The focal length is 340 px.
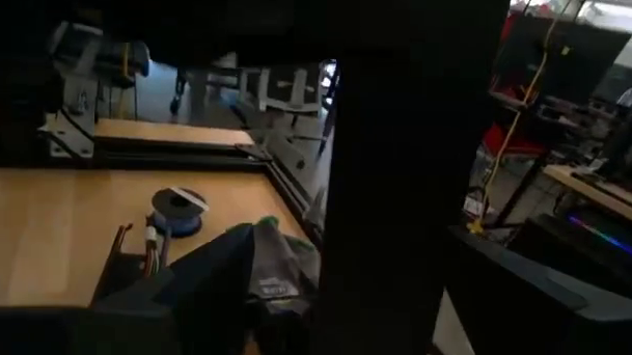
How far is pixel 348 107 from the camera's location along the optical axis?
0.097 m

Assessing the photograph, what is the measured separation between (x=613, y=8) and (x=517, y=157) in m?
2.499

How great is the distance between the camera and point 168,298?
61 mm

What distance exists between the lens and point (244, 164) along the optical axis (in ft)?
2.034

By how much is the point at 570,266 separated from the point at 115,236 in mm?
1750

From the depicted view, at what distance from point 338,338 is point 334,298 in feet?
0.053

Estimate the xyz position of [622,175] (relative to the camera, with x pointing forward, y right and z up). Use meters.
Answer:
(1.868, 1.700, 0.008)

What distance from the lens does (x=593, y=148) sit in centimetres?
204.3

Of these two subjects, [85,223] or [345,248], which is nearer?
[345,248]

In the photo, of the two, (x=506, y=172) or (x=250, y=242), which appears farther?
(x=506, y=172)

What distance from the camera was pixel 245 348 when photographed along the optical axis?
32.8cm

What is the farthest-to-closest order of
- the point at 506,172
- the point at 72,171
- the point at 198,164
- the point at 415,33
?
the point at 506,172, the point at 198,164, the point at 72,171, the point at 415,33

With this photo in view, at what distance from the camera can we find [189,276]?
70 mm

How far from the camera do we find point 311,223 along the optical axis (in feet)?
1.704

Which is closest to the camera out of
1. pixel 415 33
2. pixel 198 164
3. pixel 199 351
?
pixel 199 351

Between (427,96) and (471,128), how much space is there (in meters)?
0.016

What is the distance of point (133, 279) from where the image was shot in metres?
0.343

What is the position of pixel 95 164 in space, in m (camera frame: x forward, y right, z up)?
(0.481, -0.318, 0.019)

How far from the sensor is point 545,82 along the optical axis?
1922mm

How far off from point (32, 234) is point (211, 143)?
1.075 ft

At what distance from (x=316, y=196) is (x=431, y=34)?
486mm

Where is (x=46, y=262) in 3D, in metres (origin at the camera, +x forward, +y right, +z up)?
(0.335, -0.273, -0.086)

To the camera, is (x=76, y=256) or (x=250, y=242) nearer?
(x=250, y=242)
